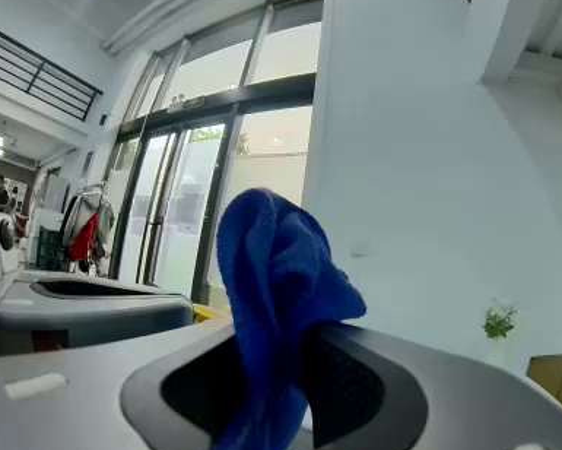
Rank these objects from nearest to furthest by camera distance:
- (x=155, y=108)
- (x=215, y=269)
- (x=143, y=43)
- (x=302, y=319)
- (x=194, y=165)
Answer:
(x=302, y=319)
(x=215, y=269)
(x=194, y=165)
(x=155, y=108)
(x=143, y=43)

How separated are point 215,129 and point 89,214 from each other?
1880 mm

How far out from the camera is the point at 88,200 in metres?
2.203

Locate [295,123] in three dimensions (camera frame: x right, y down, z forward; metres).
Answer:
(0.130, -0.888, 1.811)

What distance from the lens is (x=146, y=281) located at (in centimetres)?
215.5

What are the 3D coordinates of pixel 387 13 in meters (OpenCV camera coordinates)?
(0.890, -1.709, 1.246)

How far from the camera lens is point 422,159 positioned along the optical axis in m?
1.068

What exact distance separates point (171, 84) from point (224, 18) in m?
1.377

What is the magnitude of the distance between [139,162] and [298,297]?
10.947ft

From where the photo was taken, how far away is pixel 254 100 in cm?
190.3

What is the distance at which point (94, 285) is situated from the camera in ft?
0.370

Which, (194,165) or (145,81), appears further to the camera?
(145,81)

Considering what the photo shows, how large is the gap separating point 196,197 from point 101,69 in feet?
14.286

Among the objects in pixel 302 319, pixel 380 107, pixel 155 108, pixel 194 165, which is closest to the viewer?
pixel 302 319

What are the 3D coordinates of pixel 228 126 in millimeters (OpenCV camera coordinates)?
(-524, -977, 2031)

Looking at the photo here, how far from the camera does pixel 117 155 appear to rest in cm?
304.7

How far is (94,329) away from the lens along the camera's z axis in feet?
0.236

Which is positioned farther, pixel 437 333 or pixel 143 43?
pixel 143 43

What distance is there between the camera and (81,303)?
0.248 feet

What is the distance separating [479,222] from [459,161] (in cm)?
34.6

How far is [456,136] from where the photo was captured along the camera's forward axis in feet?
3.269

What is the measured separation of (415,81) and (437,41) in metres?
0.451

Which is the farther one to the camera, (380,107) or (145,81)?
(145,81)
